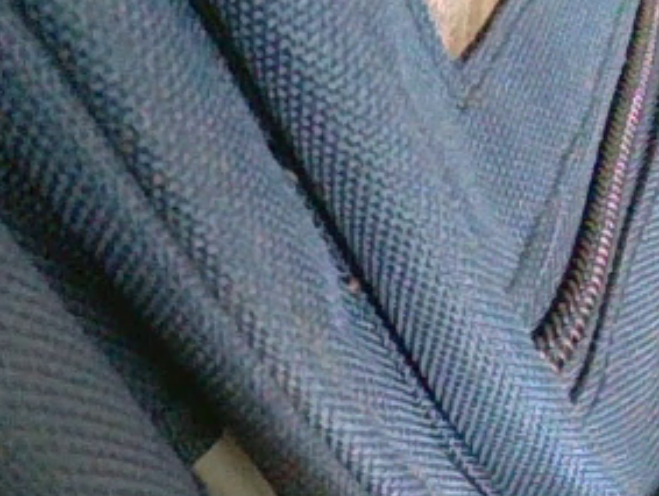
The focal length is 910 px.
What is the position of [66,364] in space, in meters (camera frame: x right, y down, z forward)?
(-0.018, 0.008, 0.061)

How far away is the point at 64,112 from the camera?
75 millimetres

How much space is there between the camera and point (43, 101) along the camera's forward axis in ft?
0.244

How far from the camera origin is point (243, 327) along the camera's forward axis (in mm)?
85

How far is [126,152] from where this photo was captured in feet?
0.257

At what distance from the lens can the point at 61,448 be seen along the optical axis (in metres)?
0.058

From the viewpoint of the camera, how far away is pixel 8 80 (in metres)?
0.073

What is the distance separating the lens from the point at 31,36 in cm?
7.4

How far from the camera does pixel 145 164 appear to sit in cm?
7.9

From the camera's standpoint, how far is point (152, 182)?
7.9 centimetres

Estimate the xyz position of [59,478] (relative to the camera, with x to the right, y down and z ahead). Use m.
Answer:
(-0.018, 0.015, 0.056)
